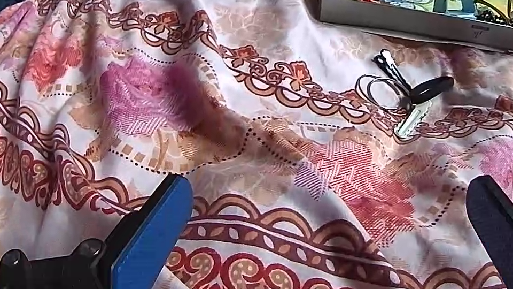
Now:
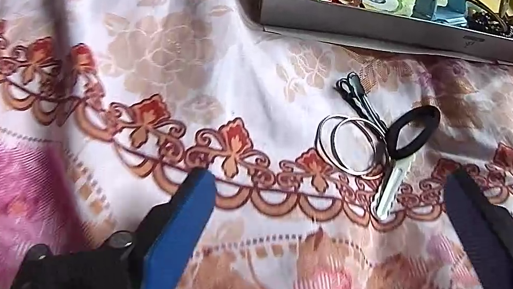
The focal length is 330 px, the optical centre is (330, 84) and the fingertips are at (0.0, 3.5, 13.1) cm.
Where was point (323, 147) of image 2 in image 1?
[361, 90]
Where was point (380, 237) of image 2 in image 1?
[399, 147]
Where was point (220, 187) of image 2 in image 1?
[287, 93]
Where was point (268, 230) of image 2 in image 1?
[316, 120]
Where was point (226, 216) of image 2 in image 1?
[289, 109]
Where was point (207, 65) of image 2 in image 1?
[283, 30]
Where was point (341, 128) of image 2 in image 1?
[375, 83]
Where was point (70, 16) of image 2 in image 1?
out of view
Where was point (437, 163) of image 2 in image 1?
[450, 111]
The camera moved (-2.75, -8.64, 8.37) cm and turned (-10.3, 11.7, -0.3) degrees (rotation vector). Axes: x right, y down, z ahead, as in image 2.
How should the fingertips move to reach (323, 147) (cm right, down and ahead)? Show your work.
Match in image 1: (361, 90)
Lens distortion: small
Corrected for the turn = (361, 90) rotated by (10.3, -11.7, 0.3) degrees = (293, 30)
Shift in y = 30 - 147 = -117 px
Pixels from centre = 30 - 84 = -54 px
Depth = (focal length * move down - pixels from centre * move ahead) / shift = (330 * (-8.64) - (-54) * 8.37) / (-117) = (-2851.2 - (-451.98)) / (-117) = -2399.22 / (-117) = 20.5 cm
Right of the camera = (x - centre x) * depth / focal length = (323 - 330) * 20.5 / 330 = -0.4 cm
Down from the camera = (y - centre y) * depth / focal length = (147 - 84) * 20.5 / 330 = 3.9 cm
Offset = (right, down, depth) - fingertips = (-0.4, 3.9, 20.5) - (0.0, 3.5, 13.1) = (-0.4, 0.4, 7.4) cm
Between the fingers? no
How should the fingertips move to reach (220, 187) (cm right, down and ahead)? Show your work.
Match in image 1: (287, 93)
Lens distortion: significant, but it mostly cancels in the depth
Corrected for the turn = (287, 93) rotated by (10.3, -11.7, 0.3) degrees = (215, 32)
Shift in y = 32 - 187 = -155 px
Pixels from centre = 32 - 84 = -52 px
Depth = (focal length * move down - pixels from centre * move ahead) / shift = (330 * (-8.64) - (-52) * 8.37) / (-155) = (-2851.2 - (-435.24)) / (-155) = -2415.96 / (-155) = 15.6 cm
Right of the camera ≈ -5.6 cm
Down from the camera ≈ 5.2 cm
Offset = (right, down, depth) - fingertips = (-5.6, 5.2, 15.6) - (0.0, 3.5, 13.1) = (-5.6, 1.7, 2.5) cm
Between the fingers? no
